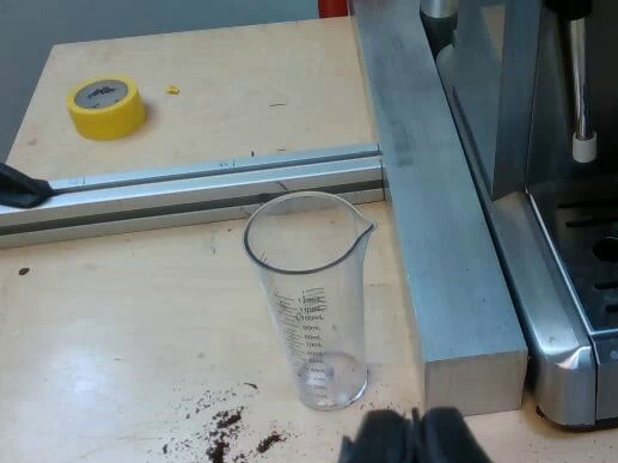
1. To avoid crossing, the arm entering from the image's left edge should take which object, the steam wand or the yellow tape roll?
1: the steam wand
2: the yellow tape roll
2
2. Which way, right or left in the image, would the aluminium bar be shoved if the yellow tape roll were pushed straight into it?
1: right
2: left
1
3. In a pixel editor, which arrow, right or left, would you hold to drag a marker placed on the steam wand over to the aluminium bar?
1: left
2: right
1
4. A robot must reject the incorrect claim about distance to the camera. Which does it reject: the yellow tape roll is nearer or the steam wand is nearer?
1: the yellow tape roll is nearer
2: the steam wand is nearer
1
